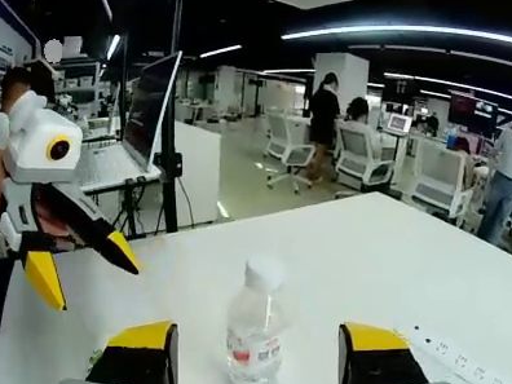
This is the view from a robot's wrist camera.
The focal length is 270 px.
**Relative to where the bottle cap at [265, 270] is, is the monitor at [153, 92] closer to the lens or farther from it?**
Farther.

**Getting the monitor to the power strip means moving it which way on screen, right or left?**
Right.

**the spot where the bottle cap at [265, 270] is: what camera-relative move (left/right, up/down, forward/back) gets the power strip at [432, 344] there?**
Left: 271 millimetres; up: 169 millimetres; back: 106 millimetres.

